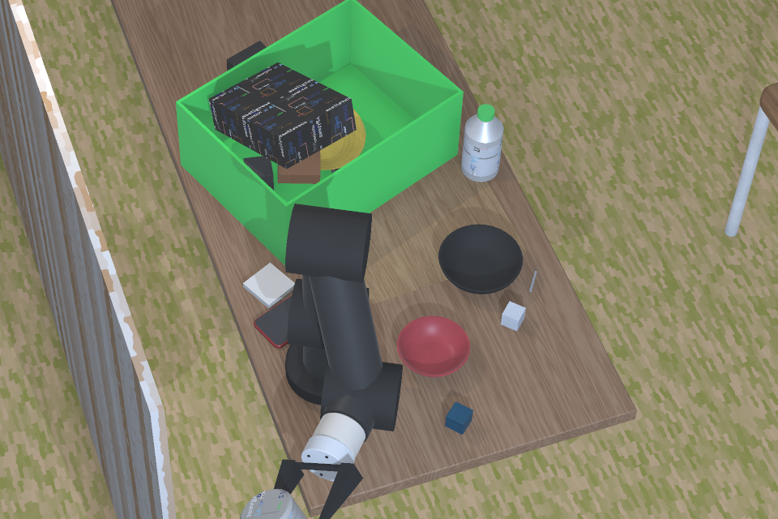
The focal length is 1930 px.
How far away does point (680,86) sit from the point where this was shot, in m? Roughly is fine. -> 4.6
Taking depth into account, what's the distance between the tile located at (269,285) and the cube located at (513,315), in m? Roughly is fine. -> 0.4
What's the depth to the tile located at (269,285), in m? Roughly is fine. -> 3.3
